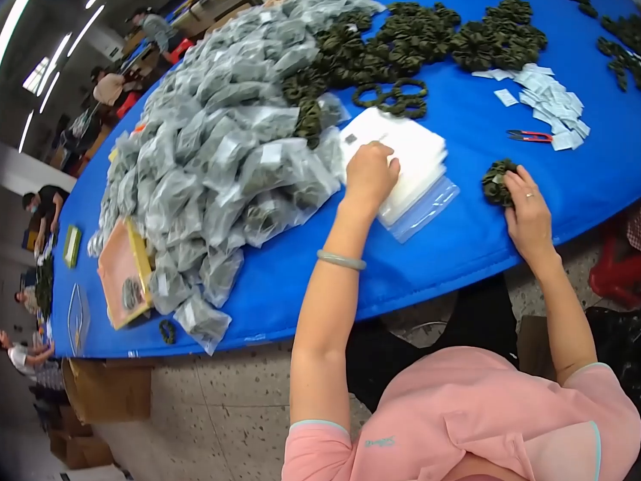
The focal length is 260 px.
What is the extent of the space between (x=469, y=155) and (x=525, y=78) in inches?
11.07

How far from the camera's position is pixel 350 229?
354 millimetres

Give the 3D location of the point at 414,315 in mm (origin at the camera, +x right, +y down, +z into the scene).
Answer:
(404, 325, 1051)

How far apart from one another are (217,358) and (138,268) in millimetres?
1101

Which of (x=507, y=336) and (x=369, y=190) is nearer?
(x=369, y=190)

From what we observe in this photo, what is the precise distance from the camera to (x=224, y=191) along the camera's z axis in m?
0.432

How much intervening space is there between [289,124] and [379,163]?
21.5cm

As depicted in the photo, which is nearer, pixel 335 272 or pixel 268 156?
pixel 335 272

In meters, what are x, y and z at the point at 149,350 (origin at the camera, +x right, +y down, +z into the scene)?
(-0.517, 0.327, 0.612)

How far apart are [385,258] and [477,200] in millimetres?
186

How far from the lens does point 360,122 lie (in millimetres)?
500

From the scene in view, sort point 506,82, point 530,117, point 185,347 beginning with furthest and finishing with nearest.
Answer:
point 185,347
point 506,82
point 530,117

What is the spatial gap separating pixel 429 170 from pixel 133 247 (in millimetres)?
693

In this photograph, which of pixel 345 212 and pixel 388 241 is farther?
pixel 388 241

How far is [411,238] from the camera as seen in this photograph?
0.405m

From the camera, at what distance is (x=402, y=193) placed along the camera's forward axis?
1.386 feet

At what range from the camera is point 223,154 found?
41.8cm

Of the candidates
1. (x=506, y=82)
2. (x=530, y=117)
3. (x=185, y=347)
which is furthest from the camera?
(x=185, y=347)

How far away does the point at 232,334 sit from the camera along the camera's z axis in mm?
495

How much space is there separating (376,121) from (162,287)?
1.892ft

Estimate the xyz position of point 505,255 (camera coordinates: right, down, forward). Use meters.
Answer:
(0.294, 0.025, 0.344)

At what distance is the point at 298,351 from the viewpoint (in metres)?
0.311

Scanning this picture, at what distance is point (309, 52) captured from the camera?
0.464m
